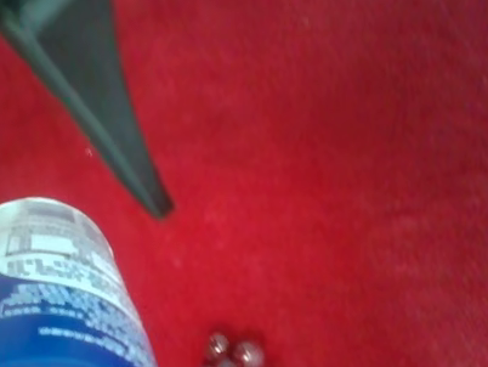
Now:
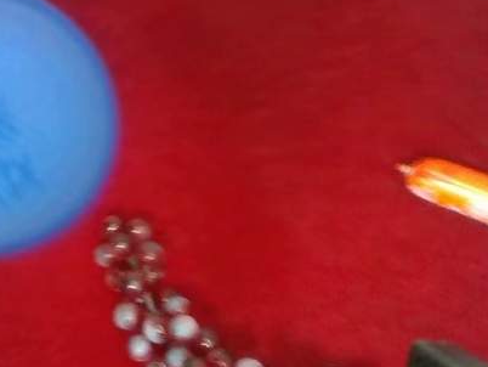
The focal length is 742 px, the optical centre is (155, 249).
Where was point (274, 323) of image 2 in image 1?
out of view
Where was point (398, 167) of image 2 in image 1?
out of view
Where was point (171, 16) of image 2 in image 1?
[364, 81]
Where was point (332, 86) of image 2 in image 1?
out of view
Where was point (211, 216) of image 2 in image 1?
[383, 334]
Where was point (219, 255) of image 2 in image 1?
out of view
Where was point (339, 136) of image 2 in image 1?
out of view
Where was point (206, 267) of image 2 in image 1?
out of view
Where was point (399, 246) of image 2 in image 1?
out of view
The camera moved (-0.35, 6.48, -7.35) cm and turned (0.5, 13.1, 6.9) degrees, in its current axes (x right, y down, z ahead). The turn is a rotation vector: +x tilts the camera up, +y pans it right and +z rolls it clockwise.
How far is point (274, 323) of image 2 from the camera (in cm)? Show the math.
In image 1: out of view, so can't triangulate
Estimated depth ~ 49.7 cm
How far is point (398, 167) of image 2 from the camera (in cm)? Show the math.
In image 1: out of view, so can't triangulate
Estimated depth ~ 51.3 cm
